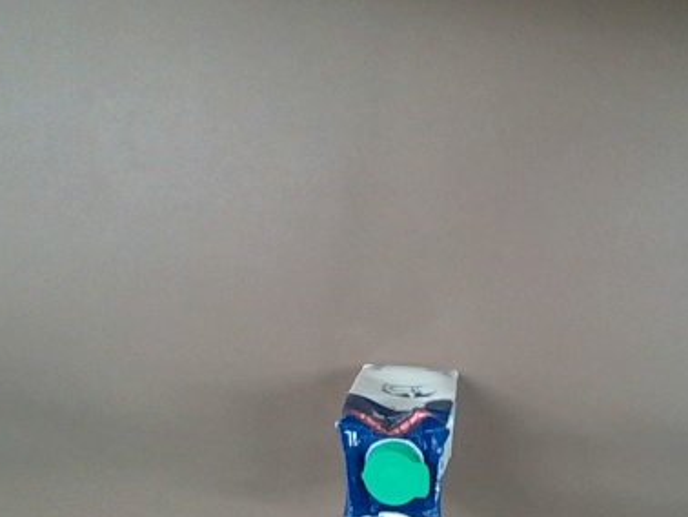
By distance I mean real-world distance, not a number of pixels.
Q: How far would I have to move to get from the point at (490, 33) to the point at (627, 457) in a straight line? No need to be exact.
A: ~34 cm
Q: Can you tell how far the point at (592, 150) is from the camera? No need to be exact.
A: ~52 cm
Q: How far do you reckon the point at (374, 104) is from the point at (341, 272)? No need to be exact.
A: ~13 cm
